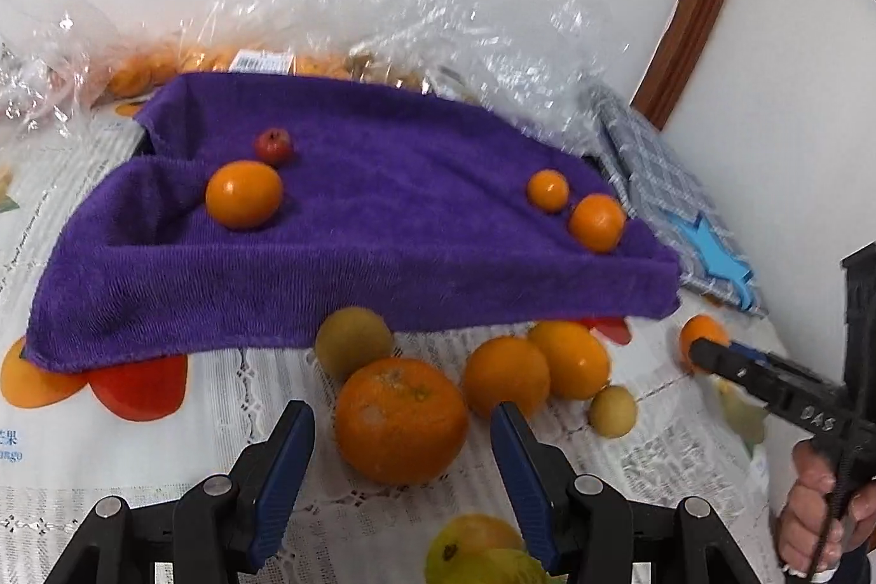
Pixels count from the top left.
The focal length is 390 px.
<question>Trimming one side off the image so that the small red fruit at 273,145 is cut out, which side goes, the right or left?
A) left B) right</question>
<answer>A</answer>
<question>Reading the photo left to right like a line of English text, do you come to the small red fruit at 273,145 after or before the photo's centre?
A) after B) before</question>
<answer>B</answer>
